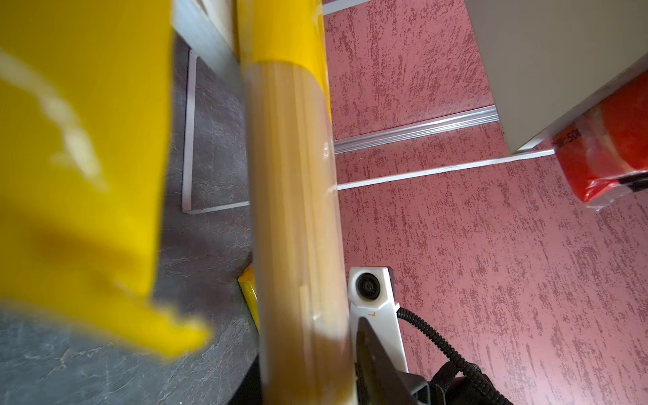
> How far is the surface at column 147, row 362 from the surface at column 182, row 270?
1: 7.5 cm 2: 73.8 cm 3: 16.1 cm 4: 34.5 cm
1
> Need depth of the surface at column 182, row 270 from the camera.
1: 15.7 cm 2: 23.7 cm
2
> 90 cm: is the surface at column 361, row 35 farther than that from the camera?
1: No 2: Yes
1
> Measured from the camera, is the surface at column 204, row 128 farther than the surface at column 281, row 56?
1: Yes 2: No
1
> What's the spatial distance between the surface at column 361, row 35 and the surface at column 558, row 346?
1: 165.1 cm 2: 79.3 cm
2
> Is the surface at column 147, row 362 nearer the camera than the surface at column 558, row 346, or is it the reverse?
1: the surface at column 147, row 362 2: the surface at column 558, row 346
1
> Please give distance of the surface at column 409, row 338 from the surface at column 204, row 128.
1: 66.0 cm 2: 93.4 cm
1
